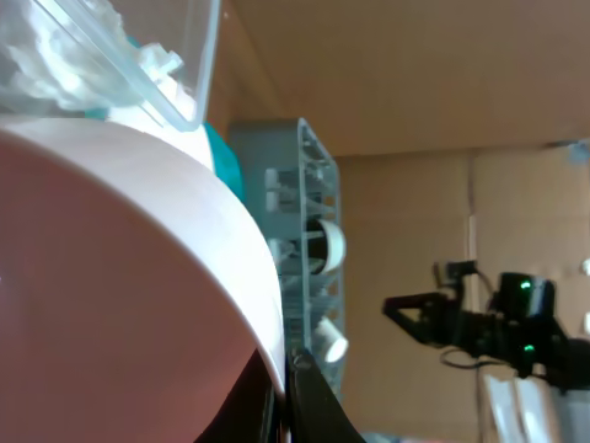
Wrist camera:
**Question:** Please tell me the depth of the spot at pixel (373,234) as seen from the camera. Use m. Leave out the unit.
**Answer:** 1.202

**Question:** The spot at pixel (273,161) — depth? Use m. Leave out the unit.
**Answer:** 0.545

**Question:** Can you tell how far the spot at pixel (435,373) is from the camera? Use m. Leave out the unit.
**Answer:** 1.077

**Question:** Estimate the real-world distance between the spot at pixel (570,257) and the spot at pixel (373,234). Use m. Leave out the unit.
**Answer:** 0.528

